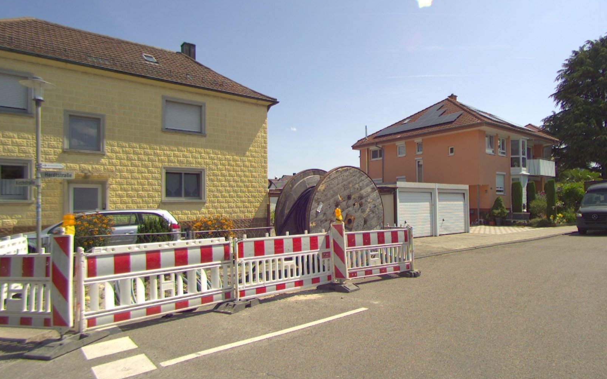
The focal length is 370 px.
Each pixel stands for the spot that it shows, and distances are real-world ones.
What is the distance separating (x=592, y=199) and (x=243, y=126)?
19418 mm

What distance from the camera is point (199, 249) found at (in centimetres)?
588

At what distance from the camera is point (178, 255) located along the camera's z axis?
18.6 feet

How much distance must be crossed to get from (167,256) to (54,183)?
10.6 metres

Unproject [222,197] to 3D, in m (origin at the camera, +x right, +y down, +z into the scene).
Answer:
(-3.75, 0.36, 17.40)

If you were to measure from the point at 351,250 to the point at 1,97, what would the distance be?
42.8 feet

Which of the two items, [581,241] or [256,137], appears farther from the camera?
[256,137]

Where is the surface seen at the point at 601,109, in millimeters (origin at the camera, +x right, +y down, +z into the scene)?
(29560, -7639, 35645)

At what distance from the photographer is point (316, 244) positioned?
24.0 feet

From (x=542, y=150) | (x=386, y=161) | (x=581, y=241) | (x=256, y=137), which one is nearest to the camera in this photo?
(x=581, y=241)

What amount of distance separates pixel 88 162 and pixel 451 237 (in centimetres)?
1510

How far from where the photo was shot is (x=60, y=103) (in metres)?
13.8

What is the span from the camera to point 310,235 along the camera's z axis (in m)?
7.19

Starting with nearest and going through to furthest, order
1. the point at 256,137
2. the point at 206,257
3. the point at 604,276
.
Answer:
1. the point at 206,257
2. the point at 604,276
3. the point at 256,137

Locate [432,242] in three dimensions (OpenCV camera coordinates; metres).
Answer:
(5.03, 1.99, 14.25)

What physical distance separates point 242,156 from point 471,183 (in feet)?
60.2

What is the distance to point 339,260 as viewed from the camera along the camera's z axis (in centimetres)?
710

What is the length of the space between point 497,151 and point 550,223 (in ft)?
22.0

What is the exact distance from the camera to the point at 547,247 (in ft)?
39.7

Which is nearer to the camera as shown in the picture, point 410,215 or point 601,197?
point 410,215

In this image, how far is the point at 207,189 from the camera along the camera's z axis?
1700 cm

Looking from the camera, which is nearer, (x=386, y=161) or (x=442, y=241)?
(x=442, y=241)

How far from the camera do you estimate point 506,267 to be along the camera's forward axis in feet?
27.6
